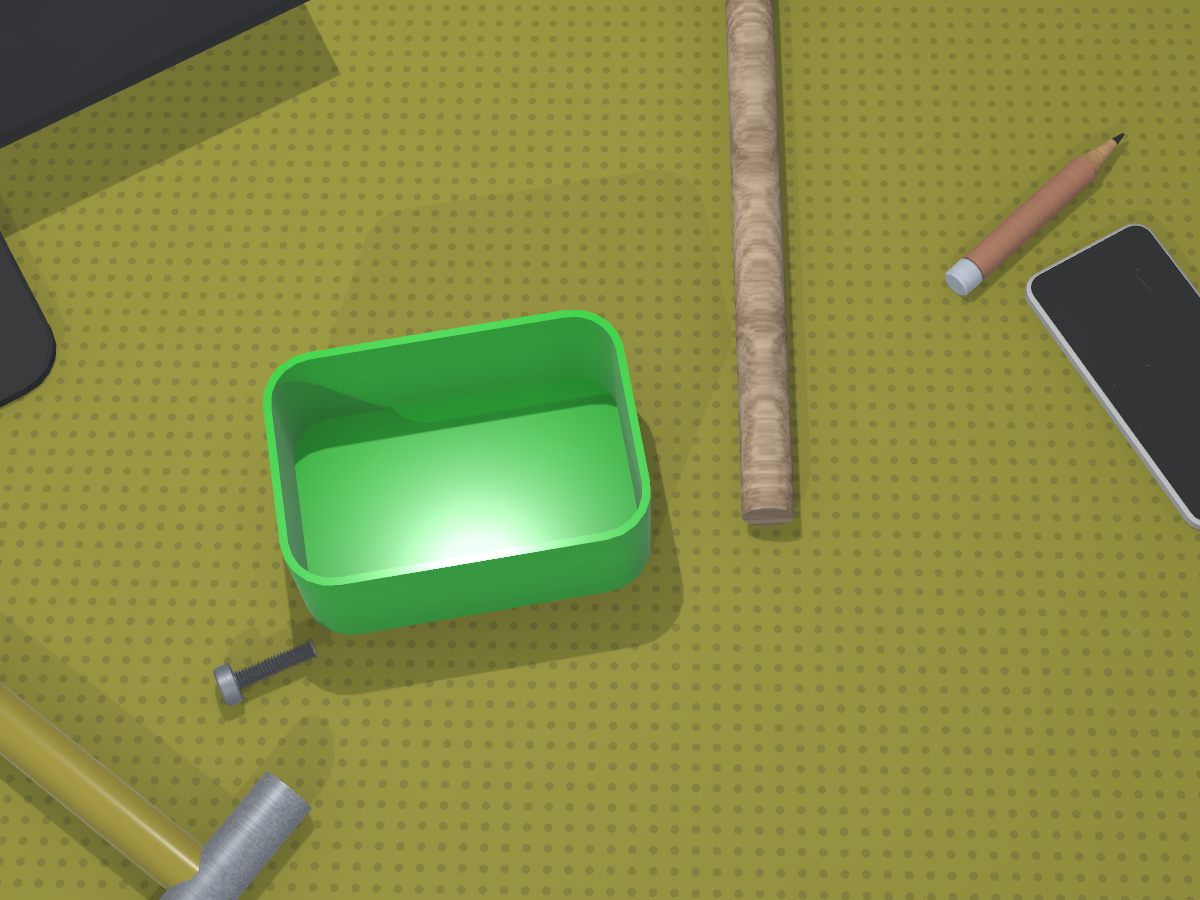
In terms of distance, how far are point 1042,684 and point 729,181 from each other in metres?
0.303

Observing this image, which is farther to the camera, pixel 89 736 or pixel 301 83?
pixel 301 83

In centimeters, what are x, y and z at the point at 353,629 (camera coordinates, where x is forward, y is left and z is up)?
(99.7, 11.6, -8.4)

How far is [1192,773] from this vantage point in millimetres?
970

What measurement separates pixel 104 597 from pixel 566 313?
0.260 meters

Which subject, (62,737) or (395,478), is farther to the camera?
(395,478)

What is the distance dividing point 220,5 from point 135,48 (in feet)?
0.148

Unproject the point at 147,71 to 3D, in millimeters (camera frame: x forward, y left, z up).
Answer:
(1023, 218, 183)

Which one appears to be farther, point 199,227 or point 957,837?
point 199,227

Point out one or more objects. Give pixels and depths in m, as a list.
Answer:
- bin [458, 471]: 1.031 m

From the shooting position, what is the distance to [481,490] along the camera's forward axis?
1.027 m

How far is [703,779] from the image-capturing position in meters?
0.974

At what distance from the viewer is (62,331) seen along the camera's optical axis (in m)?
1.068

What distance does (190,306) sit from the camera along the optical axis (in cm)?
107.2

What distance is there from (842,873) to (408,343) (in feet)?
1.025

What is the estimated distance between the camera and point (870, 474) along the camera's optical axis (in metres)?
1.029

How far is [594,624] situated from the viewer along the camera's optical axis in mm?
1003

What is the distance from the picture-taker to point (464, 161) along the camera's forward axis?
3.611ft
